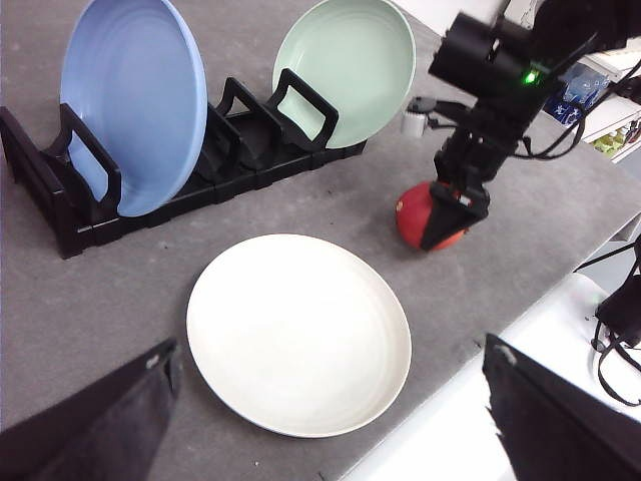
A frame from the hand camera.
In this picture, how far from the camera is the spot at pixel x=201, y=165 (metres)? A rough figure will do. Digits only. 0.51
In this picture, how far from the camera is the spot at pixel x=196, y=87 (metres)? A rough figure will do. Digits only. 0.36
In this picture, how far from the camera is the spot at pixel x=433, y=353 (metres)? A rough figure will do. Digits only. 0.46
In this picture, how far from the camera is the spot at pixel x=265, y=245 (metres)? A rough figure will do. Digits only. 0.46
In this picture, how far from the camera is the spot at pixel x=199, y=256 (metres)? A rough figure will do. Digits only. 0.45
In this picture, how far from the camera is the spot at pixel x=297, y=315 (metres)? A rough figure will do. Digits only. 0.43
